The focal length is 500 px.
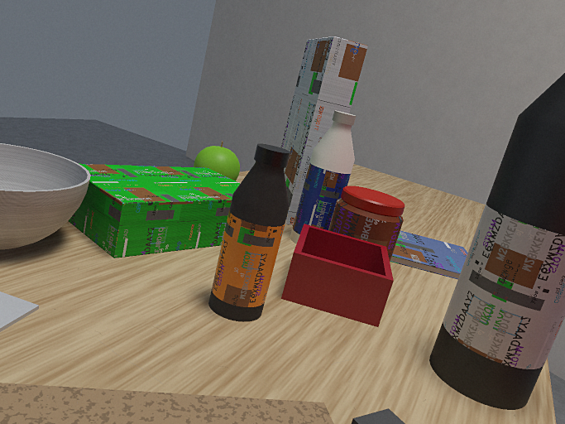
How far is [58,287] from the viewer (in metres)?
0.430

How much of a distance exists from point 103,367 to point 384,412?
0.639 feet

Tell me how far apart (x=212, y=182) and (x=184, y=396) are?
1.297 ft

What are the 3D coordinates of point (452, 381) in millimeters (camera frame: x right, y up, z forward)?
(146, -146, 434)

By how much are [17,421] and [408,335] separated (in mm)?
369

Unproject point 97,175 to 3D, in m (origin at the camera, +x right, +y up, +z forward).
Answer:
(-0.210, 0.041, 0.563)

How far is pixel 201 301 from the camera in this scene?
47.0 centimetres

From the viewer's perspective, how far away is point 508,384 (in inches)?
16.33

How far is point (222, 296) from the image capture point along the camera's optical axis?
0.448 metres

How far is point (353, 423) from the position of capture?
12.79 inches

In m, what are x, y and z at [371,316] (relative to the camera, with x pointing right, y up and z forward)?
(0.090, -0.106, 0.510)

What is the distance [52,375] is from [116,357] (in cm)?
4.6

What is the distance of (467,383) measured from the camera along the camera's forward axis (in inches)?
16.71

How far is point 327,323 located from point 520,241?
0.634ft

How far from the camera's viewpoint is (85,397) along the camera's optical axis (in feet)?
0.911

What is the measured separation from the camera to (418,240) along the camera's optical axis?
845 millimetres

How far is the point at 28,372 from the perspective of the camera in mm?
321
